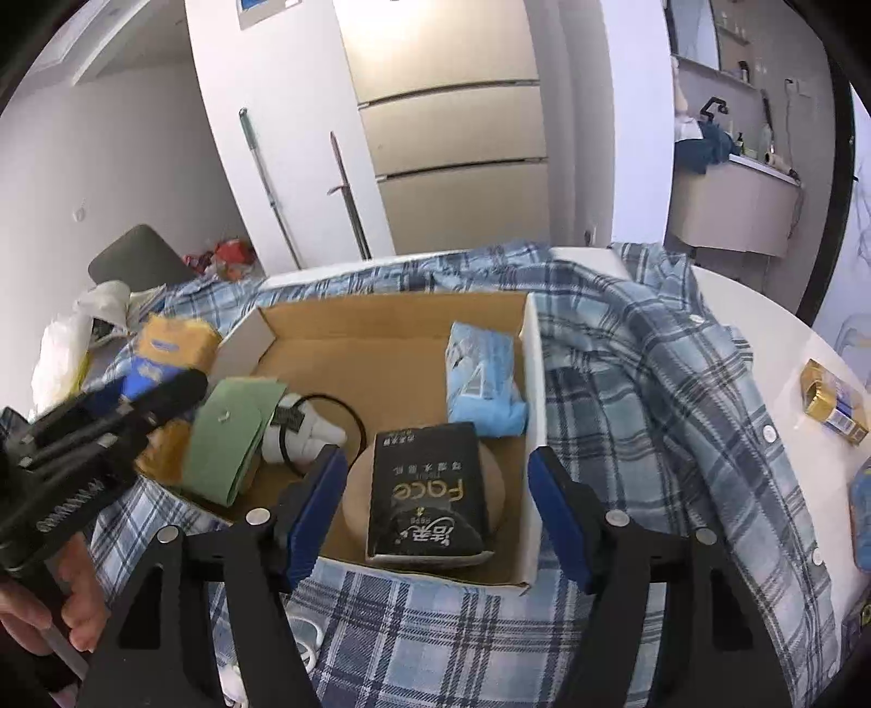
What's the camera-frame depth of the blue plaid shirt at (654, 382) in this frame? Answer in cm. Roughly 16.8 cm
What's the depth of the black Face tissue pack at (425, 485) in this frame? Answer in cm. Roughly 13.1 cm
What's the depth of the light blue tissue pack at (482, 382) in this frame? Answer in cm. Roughly 17.3 cm
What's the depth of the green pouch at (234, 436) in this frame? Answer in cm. Roughly 17.8 cm
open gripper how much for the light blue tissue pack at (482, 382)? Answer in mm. Roughly 39 mm
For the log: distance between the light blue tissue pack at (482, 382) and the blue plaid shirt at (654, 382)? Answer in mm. Roughly 105 mm
